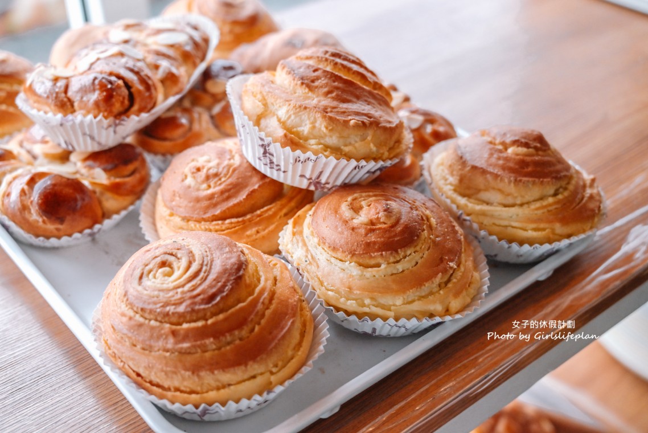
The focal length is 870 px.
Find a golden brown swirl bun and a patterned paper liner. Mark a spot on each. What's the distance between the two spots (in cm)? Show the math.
Golden brown swirl bun: at (205, 319), depth ~ 38.6 cm
Patterned paper liner: at (230, 405), depth ~ 38.9 cm
Difference across the image ~ 4.0 cm
Depth difference = 38.9 - 38.6 = 0.3 cm
Straight-line distance = sqrt(difference across the image**2 + depth difference**2) = sqrt(4.0**2 + 0.3**2) = 4.0 cm
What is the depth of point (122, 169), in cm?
51.9
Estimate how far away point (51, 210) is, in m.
0.486
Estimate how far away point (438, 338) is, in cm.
44.3
